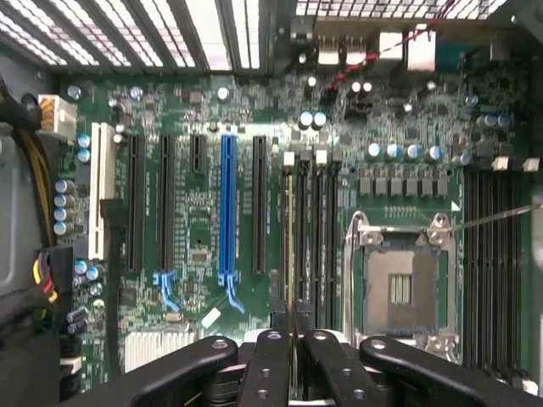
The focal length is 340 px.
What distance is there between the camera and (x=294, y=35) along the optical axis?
0.202 meters

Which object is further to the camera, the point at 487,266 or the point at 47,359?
the point at 487,266

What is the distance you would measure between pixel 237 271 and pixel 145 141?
0.351ft

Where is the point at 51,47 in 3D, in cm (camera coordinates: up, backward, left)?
(9.2, -19.1, 12.7)

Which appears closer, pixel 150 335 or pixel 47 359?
pixel 47 359

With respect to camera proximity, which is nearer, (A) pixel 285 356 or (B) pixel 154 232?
(A) pixel 285 356

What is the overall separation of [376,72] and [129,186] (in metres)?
0.177

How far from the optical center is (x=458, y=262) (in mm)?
225

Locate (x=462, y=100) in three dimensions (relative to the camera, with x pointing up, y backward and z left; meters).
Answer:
(0.074, -0.228, -0.133)

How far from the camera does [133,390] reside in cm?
7.7

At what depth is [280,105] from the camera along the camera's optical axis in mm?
226

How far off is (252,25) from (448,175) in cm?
15.9

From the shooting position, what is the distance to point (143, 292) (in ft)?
0.728

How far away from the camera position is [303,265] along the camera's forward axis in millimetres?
221

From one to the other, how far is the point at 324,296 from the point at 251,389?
5.95 inches

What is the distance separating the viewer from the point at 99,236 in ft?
0.681

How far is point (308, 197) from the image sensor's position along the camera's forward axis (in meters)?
0.222

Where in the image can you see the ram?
(288, 247)
